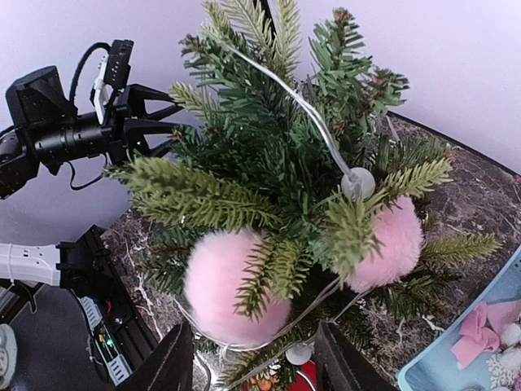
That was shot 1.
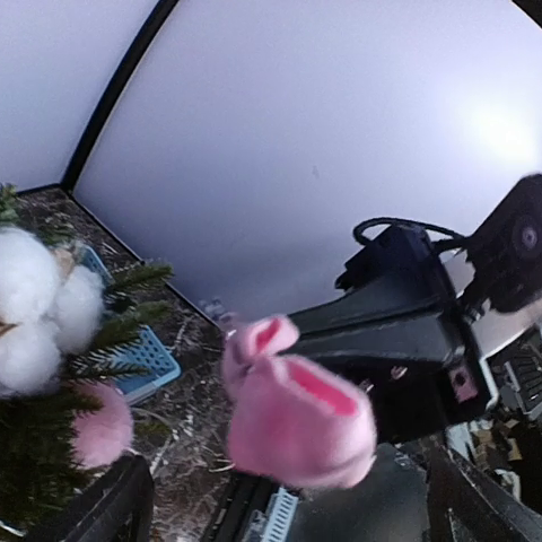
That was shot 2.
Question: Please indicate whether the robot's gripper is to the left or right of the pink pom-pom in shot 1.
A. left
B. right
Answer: A. left

